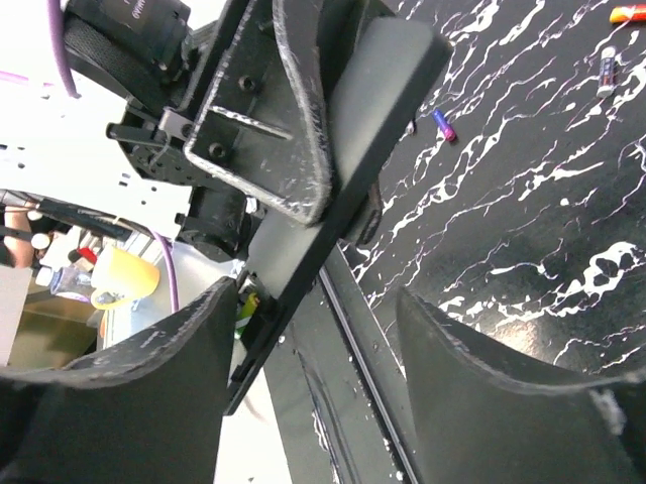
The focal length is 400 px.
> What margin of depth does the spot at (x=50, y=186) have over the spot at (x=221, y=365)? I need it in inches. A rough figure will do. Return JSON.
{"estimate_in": 10}
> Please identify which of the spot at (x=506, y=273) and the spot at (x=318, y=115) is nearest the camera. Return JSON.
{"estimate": "spot at (x=318, y=115)"}
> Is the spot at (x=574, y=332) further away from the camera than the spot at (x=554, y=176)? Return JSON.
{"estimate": false}
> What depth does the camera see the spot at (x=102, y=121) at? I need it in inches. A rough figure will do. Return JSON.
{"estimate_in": 12}
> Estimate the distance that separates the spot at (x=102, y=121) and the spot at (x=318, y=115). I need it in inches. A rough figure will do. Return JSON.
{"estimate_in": 9}
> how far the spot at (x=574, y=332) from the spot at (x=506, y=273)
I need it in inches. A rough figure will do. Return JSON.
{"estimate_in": 3}
